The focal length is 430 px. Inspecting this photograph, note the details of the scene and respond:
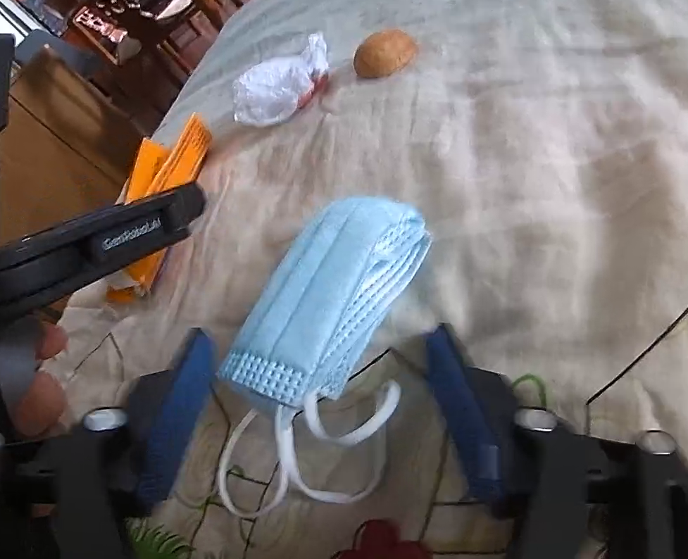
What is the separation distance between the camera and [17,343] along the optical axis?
99mm

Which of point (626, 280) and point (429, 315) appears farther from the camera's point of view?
point (429, 315)

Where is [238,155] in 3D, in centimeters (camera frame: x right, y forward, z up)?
(-5.7, 22.3, 6.7)

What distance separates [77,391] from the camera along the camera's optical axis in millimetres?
202

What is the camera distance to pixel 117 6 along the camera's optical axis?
99.3 cm

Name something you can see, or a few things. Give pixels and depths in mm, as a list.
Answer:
- mask [335,299]: 114 mm
- box [166,169]: 217 mm
- wrapper [279,84]: 191 mm
- bed [638,162]: 105 mm

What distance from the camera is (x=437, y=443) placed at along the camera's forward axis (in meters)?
0.105

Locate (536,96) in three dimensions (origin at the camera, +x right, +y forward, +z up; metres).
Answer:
(0.072, 0.138, 0.065)

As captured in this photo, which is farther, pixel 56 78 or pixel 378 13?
pixel 56 78

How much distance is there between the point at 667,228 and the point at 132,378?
0.213 meters

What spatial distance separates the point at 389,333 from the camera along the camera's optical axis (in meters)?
0.127

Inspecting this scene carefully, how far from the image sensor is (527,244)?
11.6cm

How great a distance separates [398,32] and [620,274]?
15.4 centimetres

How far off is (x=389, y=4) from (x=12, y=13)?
11.914 ft

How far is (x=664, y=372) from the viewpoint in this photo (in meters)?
0.080

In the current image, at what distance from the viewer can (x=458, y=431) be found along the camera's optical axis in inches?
3.51

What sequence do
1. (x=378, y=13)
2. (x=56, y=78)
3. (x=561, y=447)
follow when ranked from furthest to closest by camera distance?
(x=56, y=78) → (x=378, y=13) → (x=561, y=447)

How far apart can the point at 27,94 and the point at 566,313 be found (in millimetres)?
1314
